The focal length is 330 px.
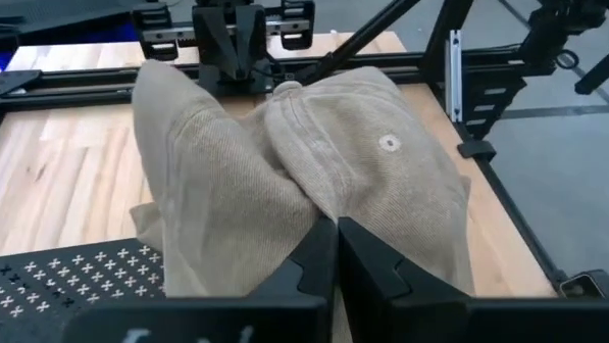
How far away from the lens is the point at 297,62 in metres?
0.61

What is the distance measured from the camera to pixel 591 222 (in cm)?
148.5

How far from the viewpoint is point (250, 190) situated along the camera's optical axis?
12.7 centimetres

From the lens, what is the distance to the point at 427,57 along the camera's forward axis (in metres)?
0.61

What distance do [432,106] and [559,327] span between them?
24.25 inches

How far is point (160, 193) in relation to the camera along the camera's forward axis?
6.00 inches

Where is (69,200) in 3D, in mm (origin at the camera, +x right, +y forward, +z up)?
(-310, 435, -38)

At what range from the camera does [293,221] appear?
12.3cm

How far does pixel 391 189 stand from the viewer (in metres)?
0.13

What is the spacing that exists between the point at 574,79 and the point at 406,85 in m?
2.32

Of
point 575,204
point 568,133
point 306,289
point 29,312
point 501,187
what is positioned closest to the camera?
point 306,289

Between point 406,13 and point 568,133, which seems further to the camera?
point 568,133

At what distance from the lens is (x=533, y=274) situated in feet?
1.35

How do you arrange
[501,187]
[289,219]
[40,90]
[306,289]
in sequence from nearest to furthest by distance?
[306,289] → [289,219] → [501,187] → [40,90]

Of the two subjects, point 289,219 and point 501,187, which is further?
point 501,187

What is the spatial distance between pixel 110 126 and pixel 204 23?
11.93 inches

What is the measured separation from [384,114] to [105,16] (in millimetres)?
1185

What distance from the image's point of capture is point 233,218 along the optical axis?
13.1 centimetres

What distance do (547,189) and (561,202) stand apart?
3.33 inches

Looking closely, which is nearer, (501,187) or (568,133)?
(501,187)

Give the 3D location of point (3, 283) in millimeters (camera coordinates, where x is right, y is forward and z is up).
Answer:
(-217, 237, -81)

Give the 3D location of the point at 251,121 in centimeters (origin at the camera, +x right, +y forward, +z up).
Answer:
(-2.4, 15.2, 2.3)

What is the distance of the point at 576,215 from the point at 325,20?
1.90 meters
